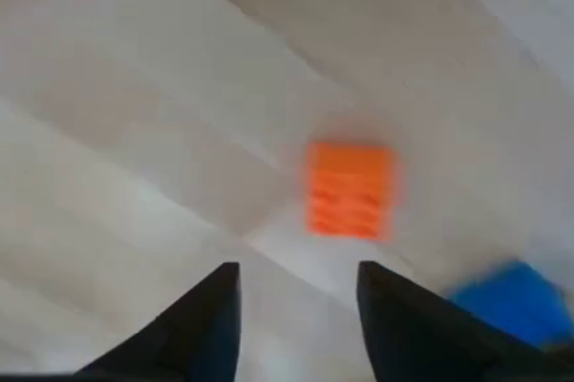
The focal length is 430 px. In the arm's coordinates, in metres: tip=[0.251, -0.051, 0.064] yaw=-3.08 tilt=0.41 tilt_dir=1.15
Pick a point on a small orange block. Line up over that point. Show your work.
Small orange block: at (351, 169)
Spot straight below the gripper: (334, 126)
Offset right in the image ≈ 0.009 m
Offset up in the image ≈ -0.008 m
Image right, in the arm's axes = (cos(yaw), sin(yaw)) = (cos(-3.08), sin(-3.08)) = (-0.998, -0.062)
Image up, in the arm's axes = (-sin(yaw), cos(yaw)) = (0.062, -0.998)
Move = offset right × image right + offset up × image up = 0.009 × (-0.998, -0.062) + (-0.008) × (0.062, -0.998) = (-0.009, 0.007) m
New position = tip + move = (0.251, -0.051) + (-0.009, 0.007) = (0.242, -0.044) m
Distance to move = √((-0.009)² + 0.007²) = 0.011 m
Lined up to begin with (within 0.02 m)? 0.011 < 0.02, so yes
